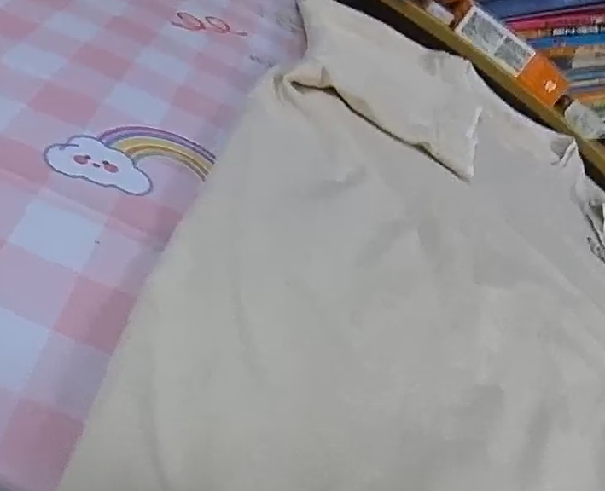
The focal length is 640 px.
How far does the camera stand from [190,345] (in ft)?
0.609

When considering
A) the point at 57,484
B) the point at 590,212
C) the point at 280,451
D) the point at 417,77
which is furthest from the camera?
the point at 590,212

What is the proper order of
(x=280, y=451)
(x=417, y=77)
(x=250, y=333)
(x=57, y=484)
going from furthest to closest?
1. (x=417, y=77)
2. (x=250, y=333)
3. (x=280, y=451)
4. (x=57, y=484)

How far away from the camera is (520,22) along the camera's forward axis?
27.38 inches

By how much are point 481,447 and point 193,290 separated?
12.6 cm

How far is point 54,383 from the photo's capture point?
15.7 centimetres

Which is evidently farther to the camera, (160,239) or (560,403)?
(560,403)

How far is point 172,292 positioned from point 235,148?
106 millimetres

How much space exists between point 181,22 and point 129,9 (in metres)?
0.035

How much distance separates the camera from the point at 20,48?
268mm

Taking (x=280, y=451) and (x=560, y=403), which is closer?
(x=280, y=451)

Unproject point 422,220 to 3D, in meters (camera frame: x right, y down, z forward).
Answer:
(0.065, -0.015, 0.343)

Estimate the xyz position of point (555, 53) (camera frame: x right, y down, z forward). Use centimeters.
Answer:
(31.1, -24.2, 71.4)

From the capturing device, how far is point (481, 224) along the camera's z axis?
389mm

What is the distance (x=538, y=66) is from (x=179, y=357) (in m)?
0.628

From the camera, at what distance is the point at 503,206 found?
44.0 cm

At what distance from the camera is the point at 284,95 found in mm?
359

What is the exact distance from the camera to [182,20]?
0.381m

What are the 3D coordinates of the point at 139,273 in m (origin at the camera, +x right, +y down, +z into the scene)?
(-0.053, 0.009, 0.204)

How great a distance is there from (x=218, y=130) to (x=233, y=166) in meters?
0.036

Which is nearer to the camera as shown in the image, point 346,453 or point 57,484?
point 57,484

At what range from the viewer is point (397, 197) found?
34.5 centimetres

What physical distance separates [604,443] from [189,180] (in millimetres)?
246
